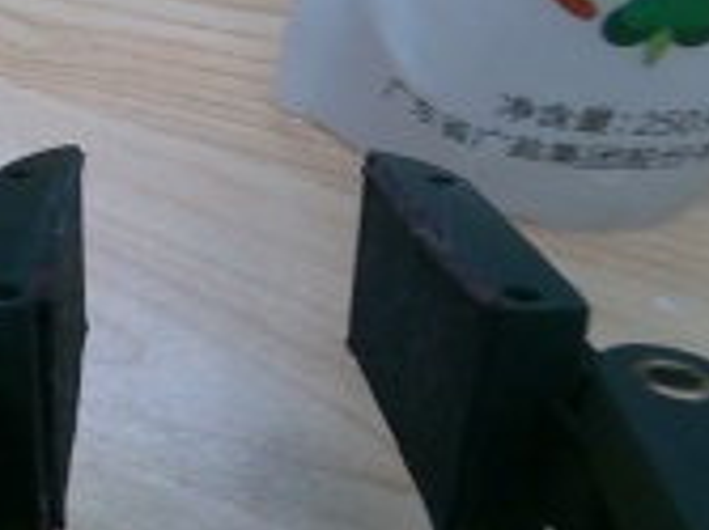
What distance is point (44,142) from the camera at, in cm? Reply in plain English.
Its depth is about 17.0 cm.
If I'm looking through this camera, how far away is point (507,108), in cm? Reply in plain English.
Depth: 15.1 cm.
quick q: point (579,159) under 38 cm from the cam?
Yep.
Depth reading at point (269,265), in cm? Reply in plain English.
The camera is 16.1 cm from point (269,265).
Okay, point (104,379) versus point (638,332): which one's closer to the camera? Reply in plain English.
It looks like point (104,379) is nearer.
